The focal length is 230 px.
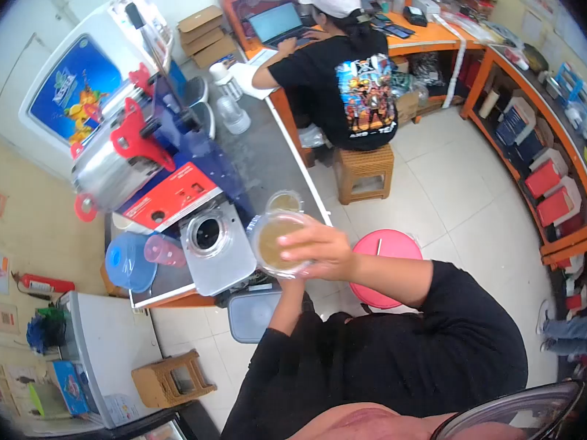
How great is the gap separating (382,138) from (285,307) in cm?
91.5

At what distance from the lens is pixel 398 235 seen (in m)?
0.91

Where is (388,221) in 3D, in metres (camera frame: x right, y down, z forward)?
(0.614, 0.011, 1.379)

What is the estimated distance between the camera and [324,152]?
5.164 ft

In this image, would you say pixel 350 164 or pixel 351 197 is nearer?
pixel 350 164

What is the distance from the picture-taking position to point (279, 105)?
39.62 inches

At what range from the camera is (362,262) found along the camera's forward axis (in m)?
0.35

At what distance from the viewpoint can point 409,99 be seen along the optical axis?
124.1cm

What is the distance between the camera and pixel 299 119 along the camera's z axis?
1.37 m

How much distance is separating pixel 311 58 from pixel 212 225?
0.73 metres

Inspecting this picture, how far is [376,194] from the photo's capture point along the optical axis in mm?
1352

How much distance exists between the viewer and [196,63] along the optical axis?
103.9cm

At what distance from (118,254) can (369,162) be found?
3.861 feet

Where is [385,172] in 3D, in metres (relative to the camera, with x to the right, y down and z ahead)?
(0.502, -0.257, 1.148)

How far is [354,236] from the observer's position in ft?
4.45

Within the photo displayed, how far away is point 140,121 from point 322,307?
1.20 m

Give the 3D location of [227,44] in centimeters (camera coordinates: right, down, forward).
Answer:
(-37.5, -102.6, 99.0)

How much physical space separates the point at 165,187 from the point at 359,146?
0.94m

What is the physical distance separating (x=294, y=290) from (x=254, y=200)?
0.34 m
